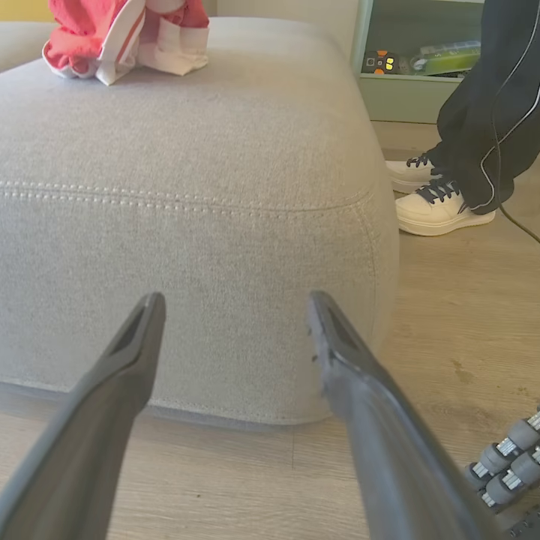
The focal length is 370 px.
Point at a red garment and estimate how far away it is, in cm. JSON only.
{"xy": [114, 32], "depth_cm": 31.7}
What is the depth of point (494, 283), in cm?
70.3
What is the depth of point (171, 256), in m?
0.257
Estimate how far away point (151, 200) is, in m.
0.255
